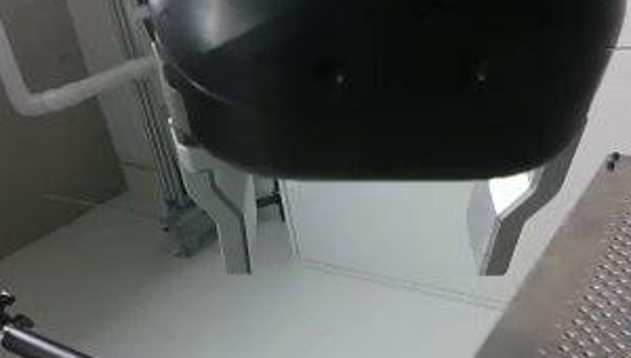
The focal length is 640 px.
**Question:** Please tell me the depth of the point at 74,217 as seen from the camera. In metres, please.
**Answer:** The camera sees the point at 74,217 at a depth of 2.67 m.

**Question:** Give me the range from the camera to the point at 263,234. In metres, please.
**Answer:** Relative to the camera, the point at 263,234 sits at a depth of 2.25 m.

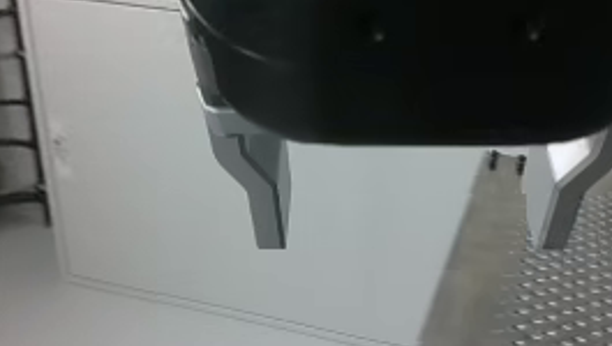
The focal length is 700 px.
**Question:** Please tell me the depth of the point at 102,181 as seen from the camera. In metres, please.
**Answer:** The camera sees the point at 102,181 at a depth of 1.61 m.

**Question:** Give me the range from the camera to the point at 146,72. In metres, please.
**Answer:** Relative to the camera, the point at 146,72 sits at a depth of 1.46 m.

